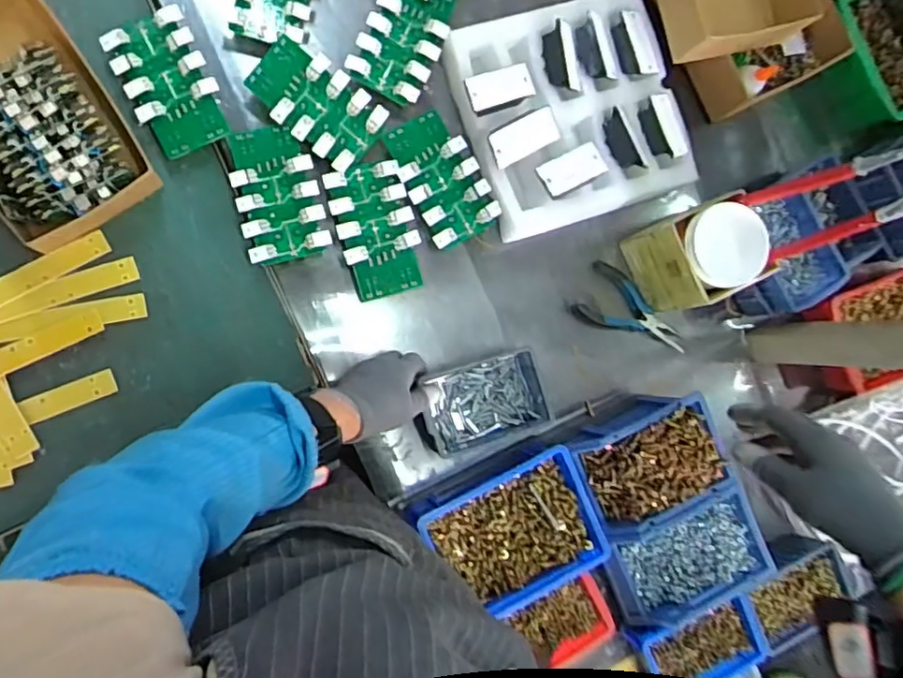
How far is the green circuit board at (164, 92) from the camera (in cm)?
70.8
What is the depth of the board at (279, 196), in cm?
71.8
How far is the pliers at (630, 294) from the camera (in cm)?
79.7
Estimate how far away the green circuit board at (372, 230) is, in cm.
72.4
